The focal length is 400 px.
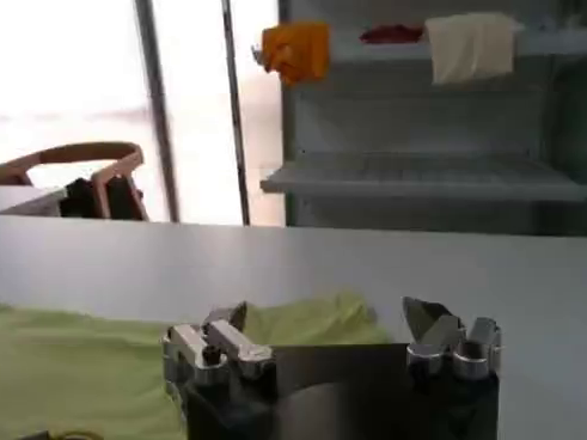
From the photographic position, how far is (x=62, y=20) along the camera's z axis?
1.946 meters

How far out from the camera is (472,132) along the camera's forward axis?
1.362 m

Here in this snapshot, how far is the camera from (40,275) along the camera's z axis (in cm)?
53.6

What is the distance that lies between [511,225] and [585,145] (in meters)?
0.412

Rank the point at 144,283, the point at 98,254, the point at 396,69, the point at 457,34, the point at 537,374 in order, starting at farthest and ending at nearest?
1. the point at 396,69
2. the point at 457,34
3. the point at 98,254
4. the point at 144,283
5. the point at 537,374

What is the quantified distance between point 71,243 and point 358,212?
1079 mm

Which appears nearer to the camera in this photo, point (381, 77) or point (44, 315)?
point (44, 315)

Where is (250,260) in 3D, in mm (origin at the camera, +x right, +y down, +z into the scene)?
(-57, 54, 539)

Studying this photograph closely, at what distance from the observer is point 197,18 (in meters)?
1.733

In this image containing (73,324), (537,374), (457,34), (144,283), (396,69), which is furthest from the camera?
(396,69)

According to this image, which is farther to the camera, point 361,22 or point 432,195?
point 361,22

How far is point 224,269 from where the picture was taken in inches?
20.47

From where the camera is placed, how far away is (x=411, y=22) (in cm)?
133.0

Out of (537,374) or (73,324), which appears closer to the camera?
(537,374)

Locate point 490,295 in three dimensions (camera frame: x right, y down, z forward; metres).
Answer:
(0.215, 0.083, 0.415)

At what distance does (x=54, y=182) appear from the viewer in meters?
2.128

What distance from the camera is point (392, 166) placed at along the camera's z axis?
1292 millimetres

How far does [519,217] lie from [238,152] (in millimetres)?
1017

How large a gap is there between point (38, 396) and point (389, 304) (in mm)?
320

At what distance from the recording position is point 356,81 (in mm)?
1414

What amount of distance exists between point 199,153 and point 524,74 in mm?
1401

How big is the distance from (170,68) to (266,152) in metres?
0.584

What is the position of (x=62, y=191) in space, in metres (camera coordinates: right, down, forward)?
(-0.560, -0.068, 0.998)
